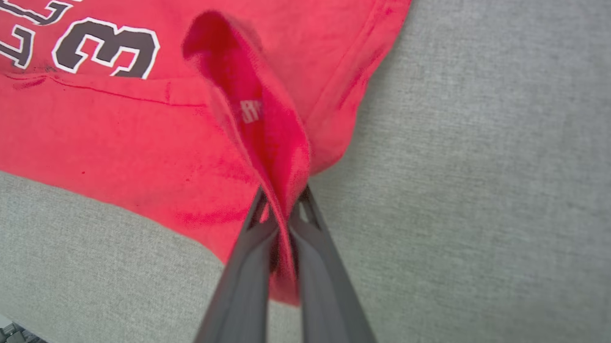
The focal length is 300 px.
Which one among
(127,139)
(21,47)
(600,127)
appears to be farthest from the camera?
(21,47)

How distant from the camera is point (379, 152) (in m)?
0.152

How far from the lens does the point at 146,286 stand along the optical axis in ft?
0.546

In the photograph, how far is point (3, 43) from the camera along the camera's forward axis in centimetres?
19.0

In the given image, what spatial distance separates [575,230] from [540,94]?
6.3cm

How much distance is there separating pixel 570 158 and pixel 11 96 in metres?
0.318

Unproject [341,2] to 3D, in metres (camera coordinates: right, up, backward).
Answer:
(0.020, 0.094, -0.165)

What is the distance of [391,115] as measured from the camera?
153 mm

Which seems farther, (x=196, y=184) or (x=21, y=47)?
(x=21, y=47)

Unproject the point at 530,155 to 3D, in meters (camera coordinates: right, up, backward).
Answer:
(0.103, 0.007, -0.143)

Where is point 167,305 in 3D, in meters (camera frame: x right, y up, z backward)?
(-0.079, -0.077, -0.164)

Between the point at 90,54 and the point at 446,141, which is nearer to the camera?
the point at 446,141

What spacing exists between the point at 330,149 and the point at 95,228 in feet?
0.502

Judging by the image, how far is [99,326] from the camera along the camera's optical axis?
0.174m

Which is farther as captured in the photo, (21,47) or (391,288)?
(21,47)

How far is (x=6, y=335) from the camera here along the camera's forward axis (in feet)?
1.196

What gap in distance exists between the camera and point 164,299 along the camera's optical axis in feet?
0.539

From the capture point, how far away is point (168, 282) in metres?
0.164

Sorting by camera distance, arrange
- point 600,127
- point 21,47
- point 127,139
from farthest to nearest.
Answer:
point 21,47
point 127,139
point 600,127

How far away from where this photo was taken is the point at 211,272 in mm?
160

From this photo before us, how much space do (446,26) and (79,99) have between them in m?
0.215

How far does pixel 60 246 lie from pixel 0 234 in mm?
59
